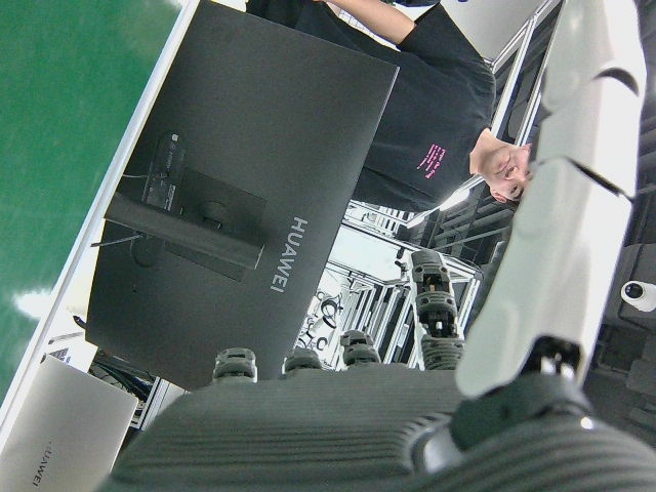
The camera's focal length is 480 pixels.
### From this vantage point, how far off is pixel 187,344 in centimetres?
The range from the camera to pixel 187,344 is 68.9 cm.

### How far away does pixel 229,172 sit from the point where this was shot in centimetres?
Looking through the camera, pixel 229,172 is about 62.4 cm away.

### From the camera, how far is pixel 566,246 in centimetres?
Seen from the camera, pixel 566,246 lies at a depth of 7.7 cm.

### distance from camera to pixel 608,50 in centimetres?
In camera coordinates, pixel 608,50 has a depth of 8.6 cm.

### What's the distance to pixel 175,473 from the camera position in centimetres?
Seen from the camera, pixel 175,473 lies at a depth of 8.4 cm.

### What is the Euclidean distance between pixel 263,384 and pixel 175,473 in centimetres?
The 3D distance between pixel 263,384 and pixel 175,473 comes to 2.6 cm.

